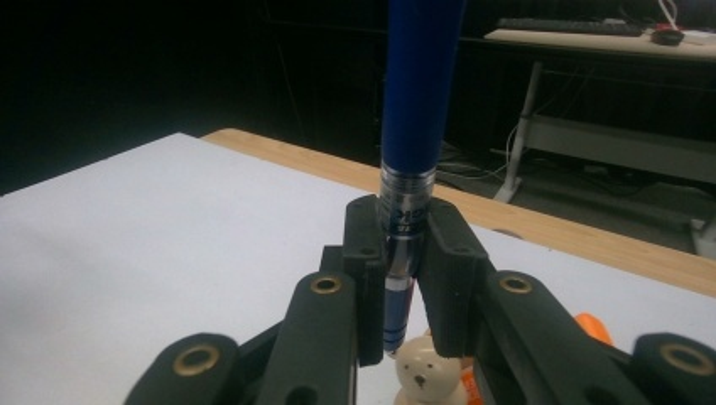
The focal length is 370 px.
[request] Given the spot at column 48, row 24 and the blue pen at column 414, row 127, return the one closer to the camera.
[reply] The blue pen at column 414, row 127
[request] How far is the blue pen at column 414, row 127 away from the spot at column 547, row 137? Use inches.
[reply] 69.7 in
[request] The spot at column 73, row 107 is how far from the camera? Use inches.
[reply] 33.6 in
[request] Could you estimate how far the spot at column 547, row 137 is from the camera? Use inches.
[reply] 63.2 in
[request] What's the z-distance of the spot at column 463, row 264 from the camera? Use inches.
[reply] 2.6 in
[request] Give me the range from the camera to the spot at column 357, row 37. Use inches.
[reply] 46.9 in
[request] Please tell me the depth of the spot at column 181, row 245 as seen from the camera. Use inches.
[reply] 14.8 in
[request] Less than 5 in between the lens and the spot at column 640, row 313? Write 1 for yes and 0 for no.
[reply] 0
